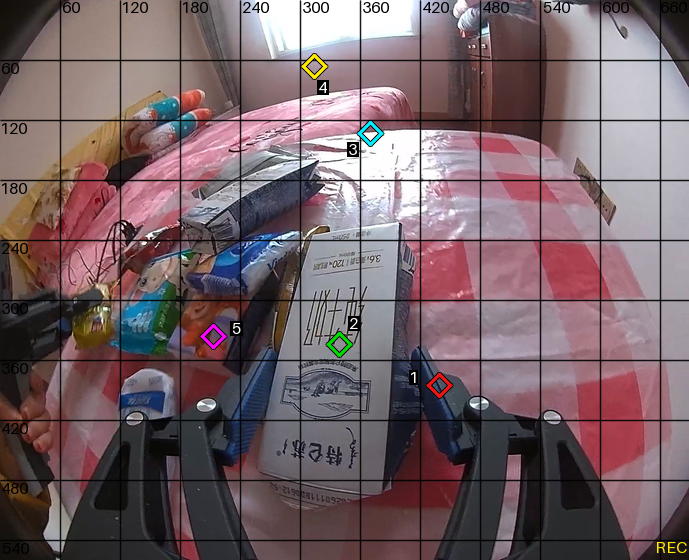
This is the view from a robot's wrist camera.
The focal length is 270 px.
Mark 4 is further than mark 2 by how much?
1.778 metres
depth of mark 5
0.130 metres
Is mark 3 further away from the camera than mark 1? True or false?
true
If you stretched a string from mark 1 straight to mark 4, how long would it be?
2.805 metres
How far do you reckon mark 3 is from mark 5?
0.352 metres
